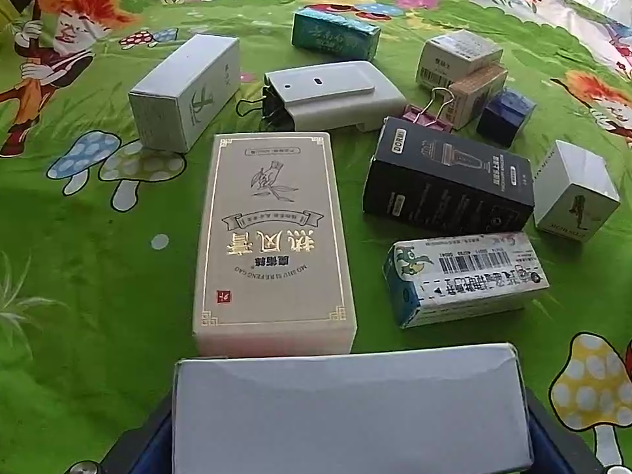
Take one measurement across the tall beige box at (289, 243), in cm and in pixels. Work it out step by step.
Actual span ≈ 5.1 cm
Edges: (199, 244), (345, 243)
Span in the image = sqrt((345 - 199)^2 + (244 - 243)^2) = 146 px
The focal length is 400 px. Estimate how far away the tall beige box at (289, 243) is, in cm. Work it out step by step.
Distance from the camera = focal length * actual span / span in the image = 400 * 5.1 / 146 = 14.0 cm
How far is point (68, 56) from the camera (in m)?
0.285
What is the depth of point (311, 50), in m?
0.306
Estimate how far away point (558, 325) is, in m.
0.194
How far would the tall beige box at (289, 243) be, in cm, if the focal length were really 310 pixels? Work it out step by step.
Distance from the camera = focal length * actual span / span in the image = 310 * 5.1 / 146 = 10.8 cm
